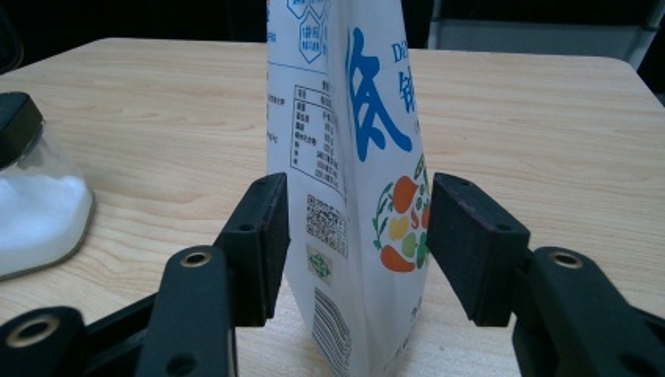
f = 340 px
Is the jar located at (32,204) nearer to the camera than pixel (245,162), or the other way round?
The jar located at (32,204) is in front.
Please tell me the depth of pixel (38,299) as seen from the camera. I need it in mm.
It's roughly 184 mm from the lens.
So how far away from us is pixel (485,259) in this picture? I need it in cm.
It's roughly 7.4 cm from the lens.
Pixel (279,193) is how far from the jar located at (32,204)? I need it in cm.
About 19.4 cm.
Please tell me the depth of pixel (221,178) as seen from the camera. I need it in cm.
Somewhere near 25.8 cm.
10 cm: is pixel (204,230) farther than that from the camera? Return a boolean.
true
